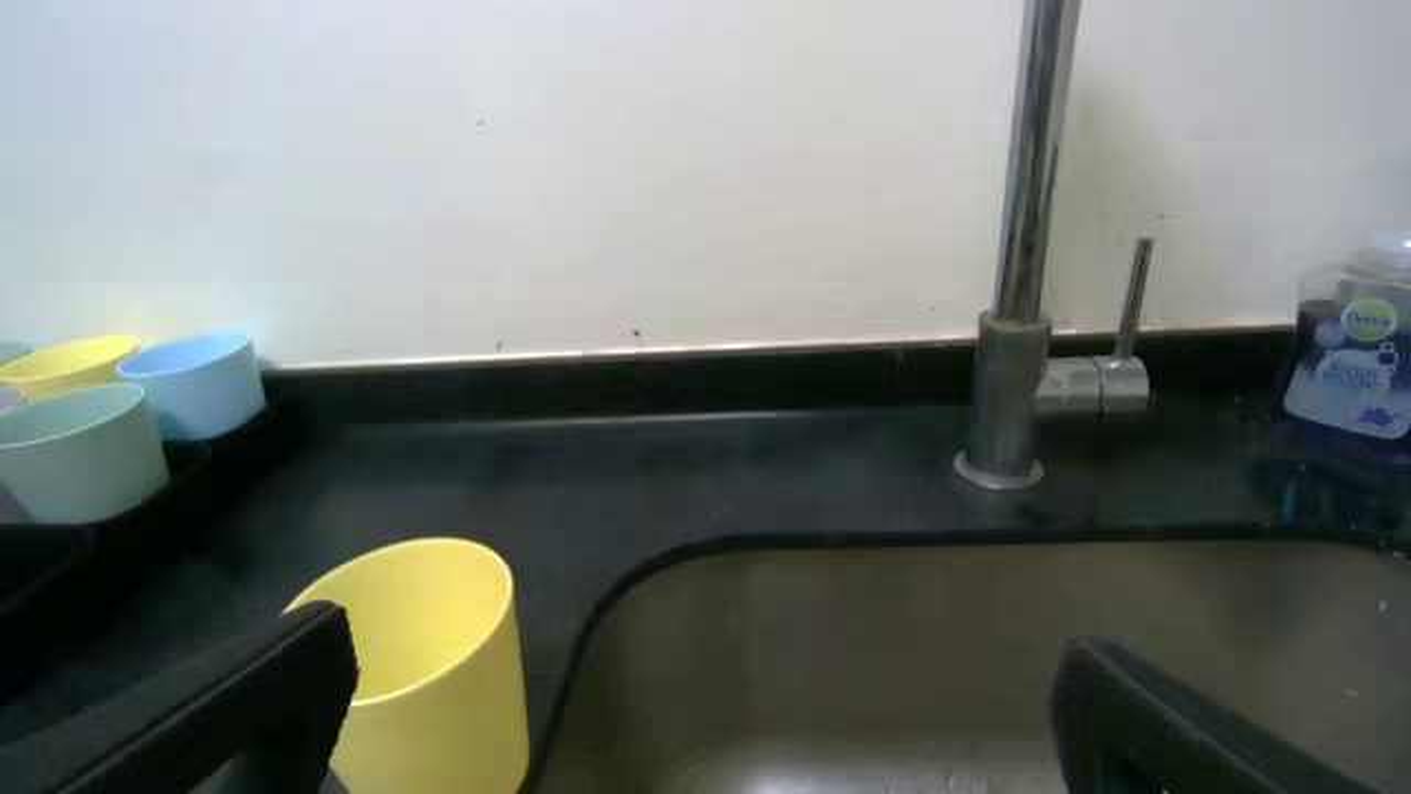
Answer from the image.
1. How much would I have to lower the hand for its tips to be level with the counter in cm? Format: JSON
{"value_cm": 17.1}
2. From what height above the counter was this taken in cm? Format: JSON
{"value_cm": 24.6}
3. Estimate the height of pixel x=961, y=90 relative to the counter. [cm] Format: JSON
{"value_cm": 20.2}
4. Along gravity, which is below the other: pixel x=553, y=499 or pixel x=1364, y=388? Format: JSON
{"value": "pixel x=553, y=499"}
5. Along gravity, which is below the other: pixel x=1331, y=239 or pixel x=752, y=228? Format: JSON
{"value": "pixel x=1331, y=239"}
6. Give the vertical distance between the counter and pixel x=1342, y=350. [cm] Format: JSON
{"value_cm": 5.8}
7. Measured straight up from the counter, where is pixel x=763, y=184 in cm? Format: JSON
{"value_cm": 15.5}
